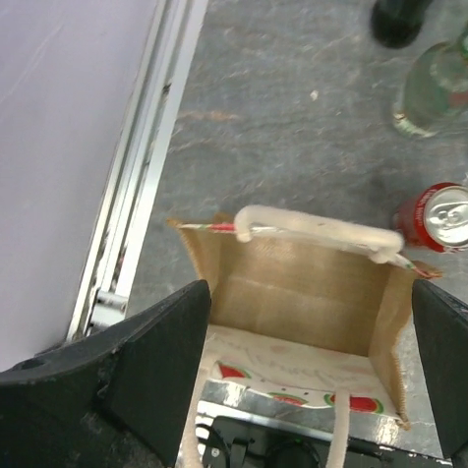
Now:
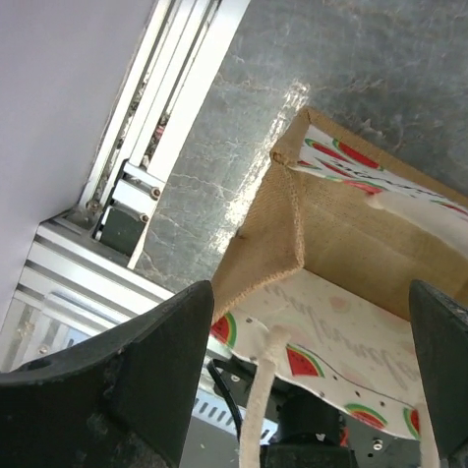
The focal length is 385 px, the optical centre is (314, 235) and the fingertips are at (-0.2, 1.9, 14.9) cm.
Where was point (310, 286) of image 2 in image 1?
[251, 340]
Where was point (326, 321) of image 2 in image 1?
[264, 356]
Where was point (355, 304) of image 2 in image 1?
[295, 348]
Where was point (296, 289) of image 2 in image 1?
[236, 340]
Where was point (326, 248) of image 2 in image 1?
[261, 310]
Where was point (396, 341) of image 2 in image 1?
[332, 365]
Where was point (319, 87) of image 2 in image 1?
[222, 197]
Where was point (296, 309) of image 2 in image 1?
[232, 347]
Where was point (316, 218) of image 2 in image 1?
[246, 288]
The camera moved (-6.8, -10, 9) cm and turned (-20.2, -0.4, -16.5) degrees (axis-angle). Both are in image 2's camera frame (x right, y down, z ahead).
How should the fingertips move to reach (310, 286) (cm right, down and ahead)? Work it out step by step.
Match in image 1: (251, 340)
Lens distortion: small
Corrected for the turn = (251, 340) rotated by (20.2, 0.4, 16.5) degrees = (248, 182)
Parallax in y = 182 − 286 = -104 px
Pixels from centre = 182 − 235 = -53 px
Depth = (focal length × move down − pixels from centre × move ahead) ÷ parallax = (385 × (-10) − (-53) × 9) ÷ (-104) = (-3850 − (-477)) ÷ (-104) = -3373 ÷ (-104) = 32.4 cm
Right of the camera = (x − centre x) × depth ÷ focal length = (310 − 314) × 32.4 ÷ 385 = -0.3 cm
Down from the camera = (y − centre y) × depth ÷ focal length = (286 − 235) × 32.4 ÷ 385 = 4.3 cm
From the fingertips = (right, down, depth) − fingertips = (-0.3, 4.3, 32.4) − (-0.2, 1.9, 14.9) = (-0.1, 2.4, 17.5) cm
Between the fingers? no
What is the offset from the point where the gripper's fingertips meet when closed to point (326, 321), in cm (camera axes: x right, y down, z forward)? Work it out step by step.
Match in image 1: (264, 356)
Lens distortion: small
Corrected for the turn = (264, 356) rotated by (20.2, 0.4, 16.5) degrees = (257, 200)
Parallax in y = 200 − 321 = -121 px
Pixels from centre = 200 − 235 = -35 px
Depth = (focal length × move down − pixels from centre × move ahead) ÷ parallax = (385 × (-10) − (-35) × 9) ÷ (-121) = (-3850 − (-315)) ÷ (-121) = -3535 ÷ (-121) = 29.2 cm
Right of the camera = (x − centre x) × depth ÷ focal length = (326 − 314) × 29.2 ÷ 385 = 0.9 cm
Down from the camera = (y − centre y) × depth ÷ focal length = (321 − 235) × 29.2 ÷ 385 = 6.5 cm
From the fingertips = (right, down, depth) − fingertips = (0.9, 6.5, 29.2) − (-0.2, 1.9, 14.9) = (1.1, 4.6, 14.3) cm
Between the fingers? no
